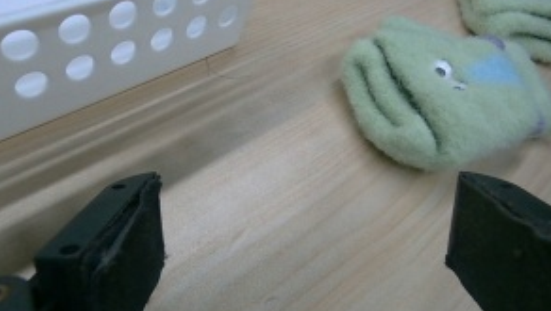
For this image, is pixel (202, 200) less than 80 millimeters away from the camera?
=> no
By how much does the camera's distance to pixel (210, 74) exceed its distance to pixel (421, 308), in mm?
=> about 36 millimeters
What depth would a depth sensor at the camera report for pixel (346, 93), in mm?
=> about 186 millimeters
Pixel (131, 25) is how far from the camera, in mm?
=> about 128 millimeters
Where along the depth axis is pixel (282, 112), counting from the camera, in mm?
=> about 168 millimeters
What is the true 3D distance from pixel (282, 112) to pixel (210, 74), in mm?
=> about 34 millimeters
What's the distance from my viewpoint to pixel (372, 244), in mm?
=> about 143 millimeters
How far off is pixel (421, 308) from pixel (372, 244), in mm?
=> about 26 millimeters
